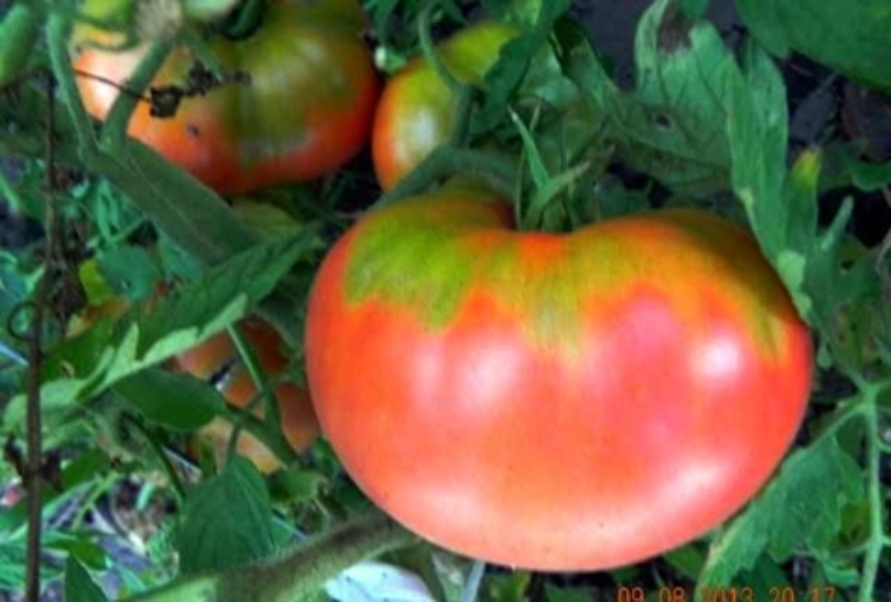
Is the unripe green tomato at [430, 100] nearer the camera than the ripening tomato at [554, 377], or is it the reverse?
Answer: The ripening tomato
Report the point-to-point distance between the tomato leaf at [760, 145] and the tomato stem at [454, 167].
Answer: 12.5 centimeters
How far into the scene is the tomato leaf at [760, 145], counting from the camera?
Answer: 43.0 centimeters
What's the camera depth reading for the tomato stem at [454, 167]?
Answer: 53.8 centimeters
Figure out whether point [194, 109] or point [544, 501] is nearer the camera.
Answer: Point [544, 501]
For the log: distance between the ripening tomato at [554, 377] and the unripe green tomato at [430, 100]?
Answer: 19.9 centimeters
